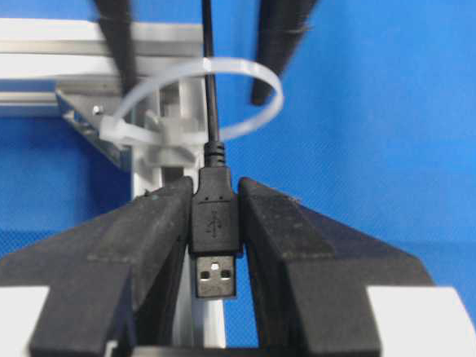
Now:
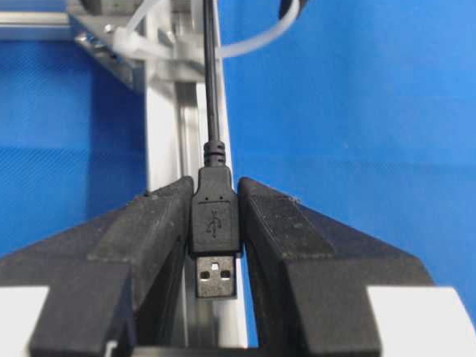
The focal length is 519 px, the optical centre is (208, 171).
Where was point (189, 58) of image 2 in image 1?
[177, 143]
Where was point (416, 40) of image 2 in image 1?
[402, 111]
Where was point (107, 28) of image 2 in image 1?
[95, 110]
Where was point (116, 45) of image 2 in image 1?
[104, 133]
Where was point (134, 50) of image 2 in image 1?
[121, 138]
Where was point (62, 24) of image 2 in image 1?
[50, 101]
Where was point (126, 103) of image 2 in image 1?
[114, 181]
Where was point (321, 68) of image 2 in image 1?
[309, 141]
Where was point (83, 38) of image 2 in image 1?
[71, 116]
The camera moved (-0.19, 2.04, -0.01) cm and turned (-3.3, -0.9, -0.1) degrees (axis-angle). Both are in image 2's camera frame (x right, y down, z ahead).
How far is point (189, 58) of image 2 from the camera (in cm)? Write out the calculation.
In image 1: (177, 143)
Lens distortion: small
Corrected for the turn = (177, 143) rotated by (3.3, 0.9, 0.1) degrees = (185, 113)
Parallax in y = 113 - 58 = 55 px
Pixels from centre = 113 - 171 = -58 px
Depth = (focal length × move down - pixels from centre × move ahead) / parallax = (519 × 2.04 - (-58) × (-0.01)) / 55 = (1058.76 - 0.58) / 55 = 1058.18 / 55 = 19.2 cm
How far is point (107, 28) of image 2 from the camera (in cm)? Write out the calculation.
In image 1: (95, 110)
Lens distortion: small
Corrected for the turn = (95, 110) rotated by (3.3, 0.9, 0.1) degrees = (103, 80)
Parallax in y = 80 - 28 = 52 px
Pixels from centre = 80 - 171 = -91 px
Depth = (focal length × move down - pixels from centre × move ahead) / parallax = (519 × 2.04 - (-91) × (-0.01)) / 52 = (1058.76 - 0.91) / 52 = 1057.85 / 52 = 20.3 cm
